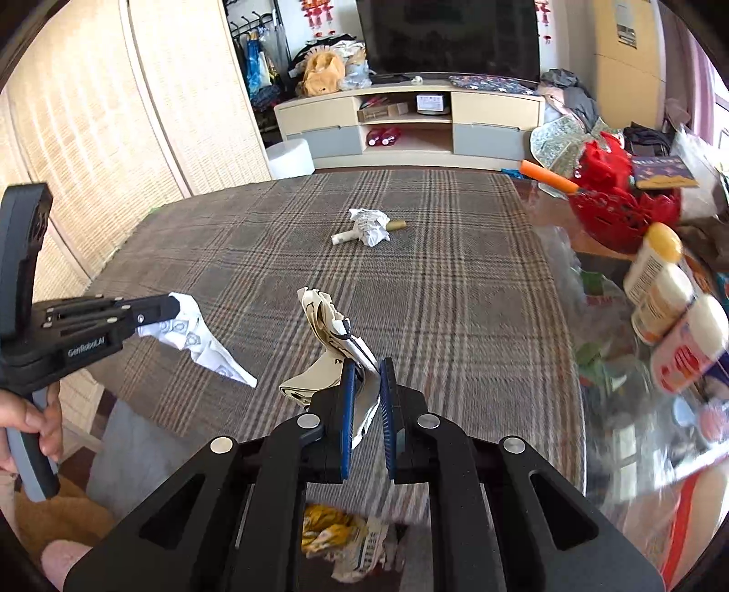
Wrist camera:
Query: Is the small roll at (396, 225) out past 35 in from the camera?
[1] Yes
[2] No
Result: 2
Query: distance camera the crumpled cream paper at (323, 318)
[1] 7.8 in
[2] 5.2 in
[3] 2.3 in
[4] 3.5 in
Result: 2
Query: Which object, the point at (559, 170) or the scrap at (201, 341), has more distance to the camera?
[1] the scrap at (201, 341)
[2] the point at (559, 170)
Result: 2
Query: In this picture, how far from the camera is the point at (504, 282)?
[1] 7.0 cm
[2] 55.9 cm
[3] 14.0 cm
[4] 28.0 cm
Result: 4
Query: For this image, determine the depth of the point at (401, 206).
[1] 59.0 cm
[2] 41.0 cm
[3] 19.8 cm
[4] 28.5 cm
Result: 2
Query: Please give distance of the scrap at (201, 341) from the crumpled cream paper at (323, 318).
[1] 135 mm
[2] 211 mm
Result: 1
